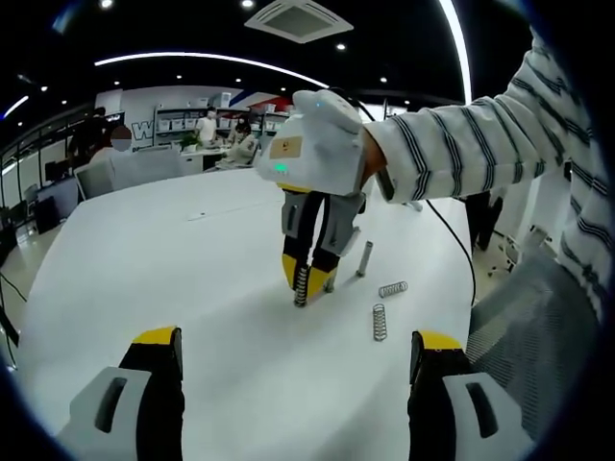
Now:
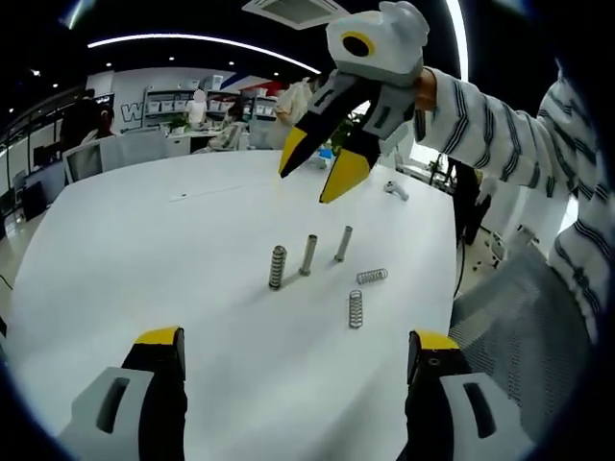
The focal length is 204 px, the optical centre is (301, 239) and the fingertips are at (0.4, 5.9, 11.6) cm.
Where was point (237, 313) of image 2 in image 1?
[251, 324]
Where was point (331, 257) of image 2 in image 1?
[352, 273]
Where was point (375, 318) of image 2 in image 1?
[397, 329]
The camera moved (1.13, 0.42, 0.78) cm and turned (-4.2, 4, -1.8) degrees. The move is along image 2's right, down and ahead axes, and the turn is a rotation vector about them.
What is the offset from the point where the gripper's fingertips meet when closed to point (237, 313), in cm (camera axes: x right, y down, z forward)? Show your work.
Same point in image 1: (251, 324)
Lens distortion: too large to triangulate
Depth ≈ 20.2 cm
Right of the camera ≈ -6.9 cm
Down from the camera ≈ 8.0 cm
From the fingertips = (right, down, depth) - fingertips = (-6.9, 8.0, 20.2) - (0.4, 5.9, 11.6) = (-7.3, 2.1, 8.6) cm
If I closed now, would that point be between the fingertips? no
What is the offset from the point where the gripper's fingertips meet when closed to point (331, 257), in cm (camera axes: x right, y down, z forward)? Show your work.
Same point in image 1: (352, 273)
Lens distortion: small
Corrected for the turn = (352, 273) rotated by (4.2, -4, 1.8) degrees = (336, 259)
Parallax in x = 336 - 331 = 5 px, too small to triangulate
Depth ≈ 32.4 cm
Right of the camera ≈ 4.7 cm
Down from the camera ≈ 3.0 cm
From the fingertips = (right, down, depth) - fingertips = (4.7, 3.0, 32.4) - (0.4, 5.9, 11.6) = (4.3, -2.9, 20.8) cm
If I closed now, would that point be between the fingertips? no
